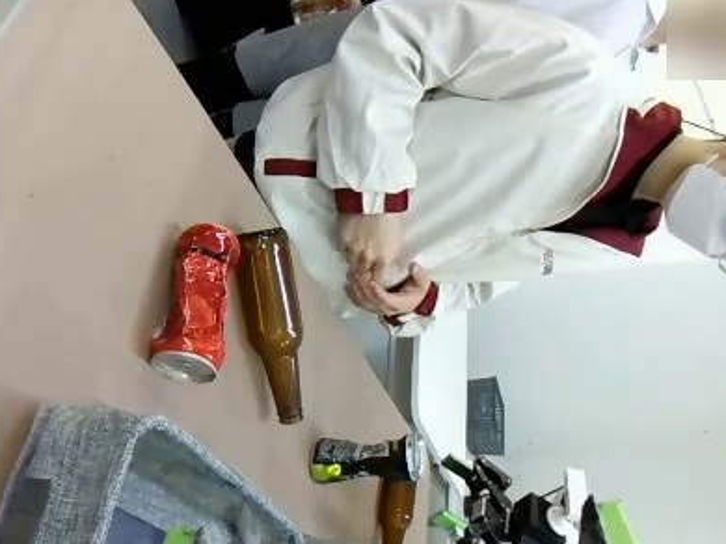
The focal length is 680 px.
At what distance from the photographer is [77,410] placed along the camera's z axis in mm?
359

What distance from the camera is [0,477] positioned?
33.1 cm

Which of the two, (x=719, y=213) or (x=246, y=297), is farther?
(x=719, y=213)

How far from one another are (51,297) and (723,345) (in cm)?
299.8

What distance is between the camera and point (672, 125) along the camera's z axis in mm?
869

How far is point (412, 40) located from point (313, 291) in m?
0.336

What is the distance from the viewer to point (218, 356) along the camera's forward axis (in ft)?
1.632

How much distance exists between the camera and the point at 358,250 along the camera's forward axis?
85.7 cm

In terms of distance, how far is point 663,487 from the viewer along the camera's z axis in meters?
3.380

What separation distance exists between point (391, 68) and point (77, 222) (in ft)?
1.572

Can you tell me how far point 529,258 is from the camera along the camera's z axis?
0.951 m

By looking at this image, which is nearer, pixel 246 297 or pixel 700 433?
pixel 246 297

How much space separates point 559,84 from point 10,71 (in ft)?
2.125

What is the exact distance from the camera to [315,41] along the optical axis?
1391 mm

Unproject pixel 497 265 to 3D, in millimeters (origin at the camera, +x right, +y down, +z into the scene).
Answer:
(195, -12, 964)

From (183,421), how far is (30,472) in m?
0.196

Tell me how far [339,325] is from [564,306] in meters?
1.990

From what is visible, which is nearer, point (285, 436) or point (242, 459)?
point (242, 459)

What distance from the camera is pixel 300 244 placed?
0.906m

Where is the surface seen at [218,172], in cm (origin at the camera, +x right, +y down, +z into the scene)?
(-13.8, -9.8, 64.0)

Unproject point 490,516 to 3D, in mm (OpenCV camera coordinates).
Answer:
(163, 295, 782)

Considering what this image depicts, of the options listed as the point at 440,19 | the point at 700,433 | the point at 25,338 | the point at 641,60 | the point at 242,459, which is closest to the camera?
the point at 25,338

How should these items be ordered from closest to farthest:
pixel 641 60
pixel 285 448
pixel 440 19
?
pixel 285 448 → pixel 440 19 → pixel 641 60
